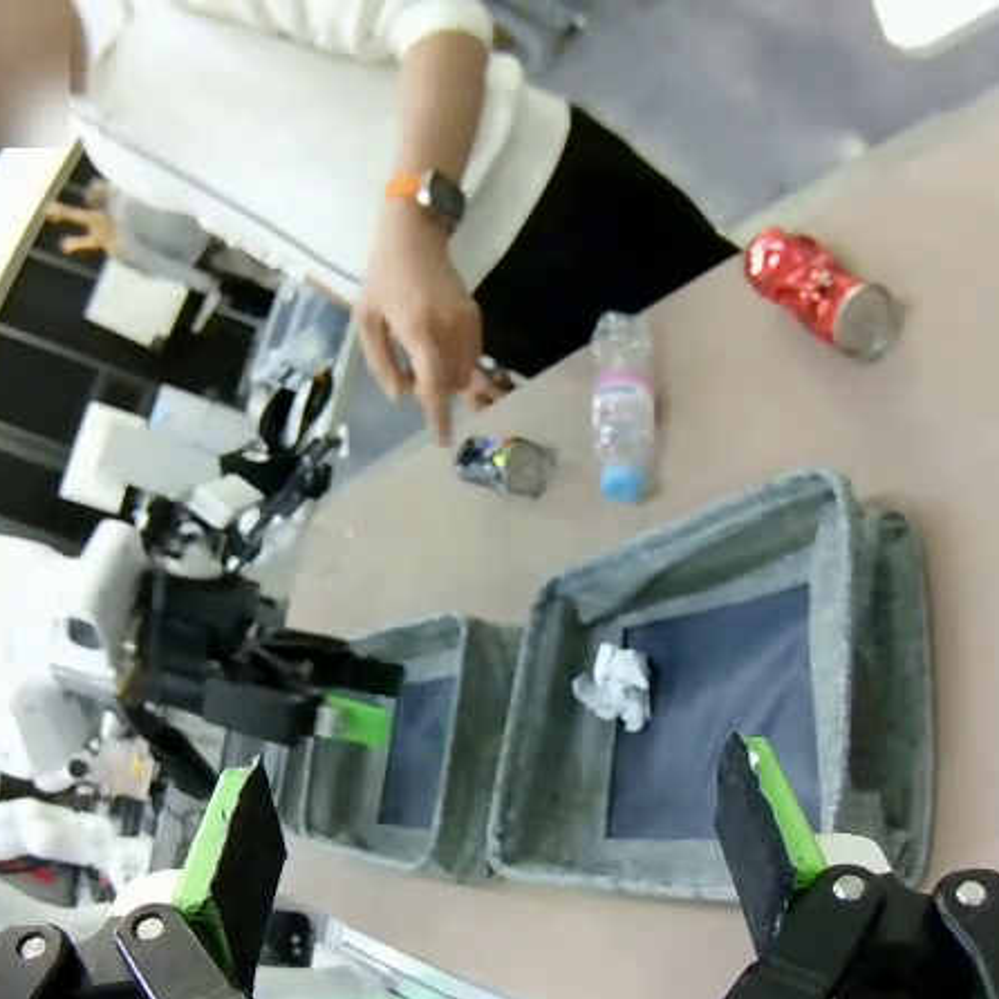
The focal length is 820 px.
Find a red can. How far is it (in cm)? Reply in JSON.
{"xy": [823, 294], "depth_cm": 47.5}
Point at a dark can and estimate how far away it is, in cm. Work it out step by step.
Position in the image: (502, 464)
Endpoints: (498, 491), (511, 437)
Size in pixels = √((511 - 498)² + (491 - 437)²) = 56 px
True size ≈ 5.3 cm
Depth = focal length × true size / size in pixels = 820 × 5.3 / 56 = 77.6 cm
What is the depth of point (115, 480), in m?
4.392
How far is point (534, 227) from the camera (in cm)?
81.8
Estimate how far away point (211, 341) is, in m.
5.989
